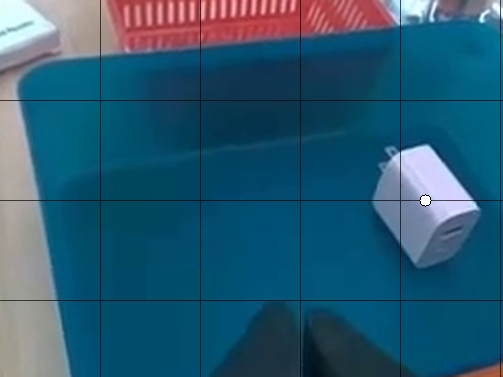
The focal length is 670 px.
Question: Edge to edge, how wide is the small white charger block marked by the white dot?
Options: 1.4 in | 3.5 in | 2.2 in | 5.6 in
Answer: 2.2 in

